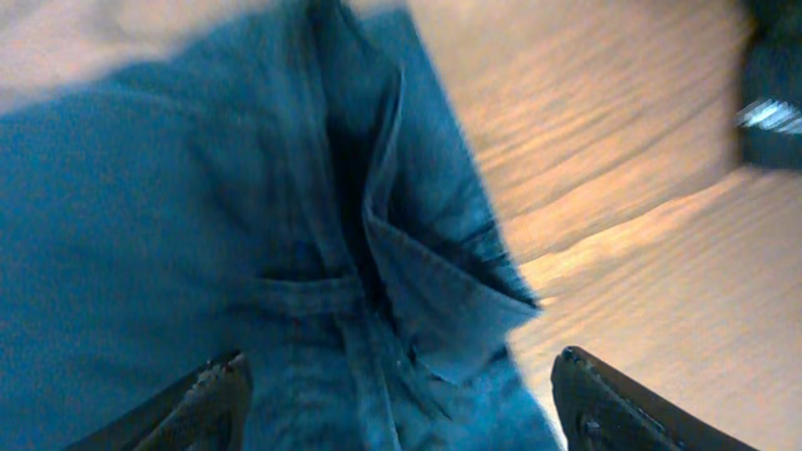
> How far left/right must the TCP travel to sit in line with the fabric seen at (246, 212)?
Looks like 5.7cm left.
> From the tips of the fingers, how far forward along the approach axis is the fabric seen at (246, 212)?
6.4cm along the approach axis.
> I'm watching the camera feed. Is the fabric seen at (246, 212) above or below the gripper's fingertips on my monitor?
The fabric seen at (246, 212) appears above the gripper's fingertips in the image.
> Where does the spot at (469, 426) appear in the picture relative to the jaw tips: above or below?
In the picture, the spot at (469, 426) is below the jaw tips.
